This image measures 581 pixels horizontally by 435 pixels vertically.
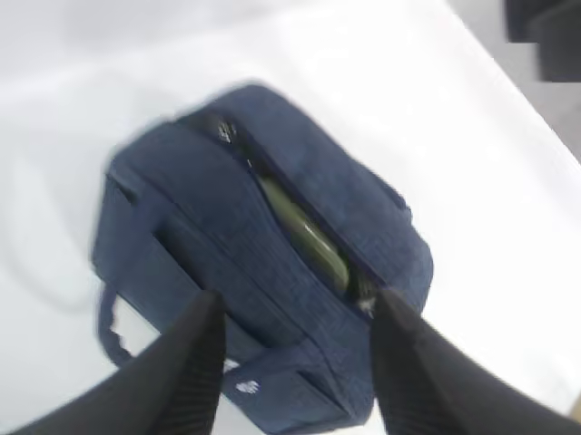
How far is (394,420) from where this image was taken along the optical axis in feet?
0.321

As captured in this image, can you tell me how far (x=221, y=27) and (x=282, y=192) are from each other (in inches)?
13.78

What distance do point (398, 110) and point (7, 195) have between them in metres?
0.463

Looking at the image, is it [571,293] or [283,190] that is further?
[571,293]

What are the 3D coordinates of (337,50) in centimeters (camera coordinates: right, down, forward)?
(6.4, -20.7, 60.9)

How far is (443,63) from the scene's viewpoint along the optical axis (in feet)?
2.248

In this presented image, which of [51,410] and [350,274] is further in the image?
[51,410]

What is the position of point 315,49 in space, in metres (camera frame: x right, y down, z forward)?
(0.033, -0.203, 0.594)

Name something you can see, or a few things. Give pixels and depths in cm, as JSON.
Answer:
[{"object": "bag", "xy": [254, 246], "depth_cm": 23.5}]

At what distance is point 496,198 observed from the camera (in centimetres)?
60.7

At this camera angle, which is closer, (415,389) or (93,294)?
(415,389)

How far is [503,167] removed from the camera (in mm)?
639

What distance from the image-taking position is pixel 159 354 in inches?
3.31

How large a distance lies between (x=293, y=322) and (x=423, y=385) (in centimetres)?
16.6

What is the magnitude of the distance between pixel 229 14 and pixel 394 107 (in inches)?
9.66

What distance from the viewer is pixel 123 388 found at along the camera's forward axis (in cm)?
7.3

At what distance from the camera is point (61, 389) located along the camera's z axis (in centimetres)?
34.8

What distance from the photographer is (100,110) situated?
0.446 m
